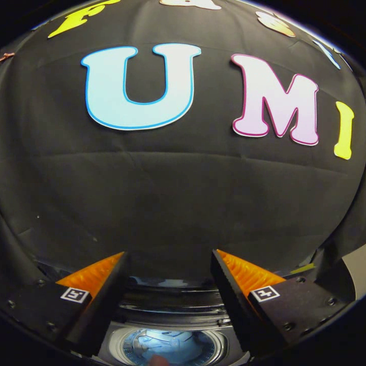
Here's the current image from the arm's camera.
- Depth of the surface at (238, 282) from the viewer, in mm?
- About 87 mm from the camera.
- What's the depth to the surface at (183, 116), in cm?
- Looks like 39.6 cm.
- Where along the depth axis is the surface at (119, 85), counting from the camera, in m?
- 0.333 m.
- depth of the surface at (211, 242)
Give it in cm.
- It's about 57.0 cm away.
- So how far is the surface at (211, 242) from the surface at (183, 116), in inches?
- I'd say 19.3 in.
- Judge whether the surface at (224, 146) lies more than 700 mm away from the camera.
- no
